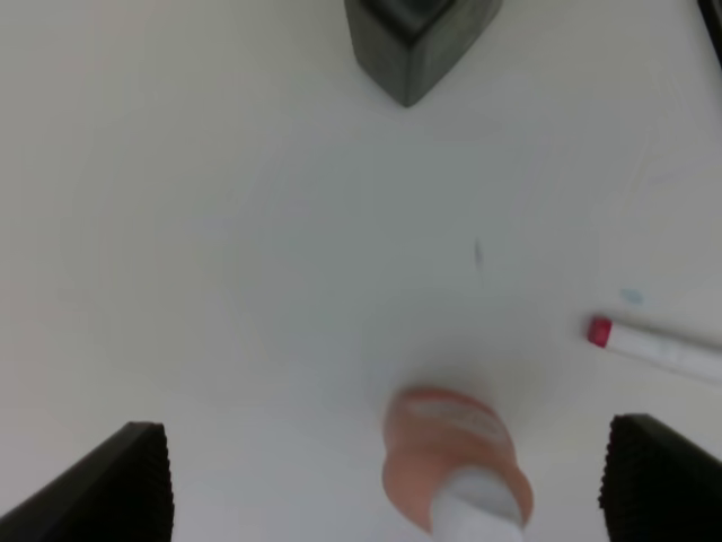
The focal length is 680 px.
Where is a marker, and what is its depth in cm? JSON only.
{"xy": [680, 356], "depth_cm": 29.8}
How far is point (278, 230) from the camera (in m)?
0.306
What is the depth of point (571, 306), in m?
0.302
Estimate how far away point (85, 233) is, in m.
0.310
